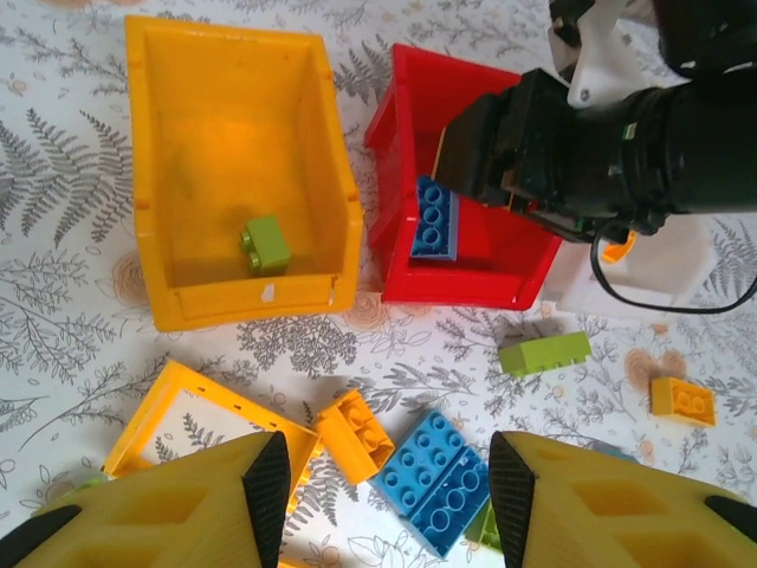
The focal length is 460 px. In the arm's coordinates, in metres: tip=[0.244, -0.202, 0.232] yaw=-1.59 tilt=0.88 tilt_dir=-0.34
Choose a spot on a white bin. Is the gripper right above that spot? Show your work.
White bin: at (686, 253)
Spot straight below the gripper: (264, 461)
Error right in the picture ≈ 0.325 m
Error up in the picture ≈ 0.157 m
Picture right, in the arm's axes = (cos(yaw), sin(yaw)) = (cos(-1.59), sin(-1.59)) = (-0.019, -1.000)
Picture up, in the arm's axes = (-sin(yaw), cos(yaw)) = (1.000, -0.019)
Move = error right × picture right + error up × picture up = 0.325 × (-0.019, -1.000) + 0.157 × (1.000, -0.019) = (0.151, -0.328) m
Target = tip + move = (0.244, -0.202) + (0.151, -0.328) = (0.395, -0.530) m
Distance to move = √(0.151² + (-0.328)²) = 0.361 m
Lined up (within 0.02 m)? 0.361 ≥ 0.02, so no
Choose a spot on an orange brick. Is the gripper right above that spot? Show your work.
Orange brick: at (356, 437)
Spot straight below the gripper: (264, 461)
Error right in the picture ≈ 0.049 m
Error up in the picture ≈ 0.013 m
Picture right, in the arm's axes = (cos(yaw), sin(yaw)) = (cos(-1.59), sin(-1.59)) = (-0.019, -1.000)
Picture up, in the arm's axes = (-sin(yaw), cos(yaw)) = (1.000, -0.019)
Move = error right × picture right + error up × picture up = 0.049 × (-0.019, -1.000) + 0.013 × (1.000, -0.019) = (0.012, -0.049) m
Target = tip + move = (0.244, -0.202) + (0.012, -0.049) = (0.256, -0.251) m
Distance to move = √(0.012² + (-0.049)²) = 0.050 m
Lined up (within 0.02 m)? 0.050 ≥ 0.02, so no
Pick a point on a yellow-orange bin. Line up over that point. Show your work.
Yellow-orange bin: at (148, 178)
Spot straight below the gripper: (264, 461)
Error right in the picture ≈ -0.080 m
Error up in the picture ≈ 0.137 m
Picture right, in the arm's axes = (cos(yaw), sin(yaw)) = (cos(-1.59), sin(-1.59)) = (-0.019, -1.000)
Picture up, in the arm's axes = (-sin(yaw), cos(yaw)) = (1.000, -0.019)
Move = error right × picture right + error up × picture up = -0.080 × (-0.019, -1.000) + 0.137 × (1.000, -0.019) = (0.139, 0.077) m
Target = tip + move = (0.244, -0.202) + (0.139, 0.077) = (0.383, -0.125) m
Distance to move = √(0.139² + 0.077²) = 0.159 m
Lined up already (within 0.02 m)? 0.159 ≥ 0.02, so no
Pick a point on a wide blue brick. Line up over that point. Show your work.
Wide blue brick: at (437, 468)
Spot straight below the gripper: (264, 461)
Error right in the picture ≈ 0.108 m
Error up in the picture ≈ -0.006 m
Picture right, in the arm's axes = (cos(yaw), sin(yaw)) = (cos(-1.59), sin(-1.59)) = (-0.019, -1.000)
Picture up, in the arm's axes = (-sin(yaw), cos(yaw)) = (1.000, -0.019)
Move = error right × picture right + error up × picture up = 0.108 × (-0.019, -1.000) + (-0.006) × (1.000, -0.019) = (-0.008, -0.108) m
Target = tip + move = (0.244, -0.202) + (-0.008, -0.108) = (0.236, -0.310) m
Distance to move = √((-0.008)² + (-0.108)²) = 0.108 m
Lined up already (within 0.02 m)? 0.108 ≥ 0.02, so no
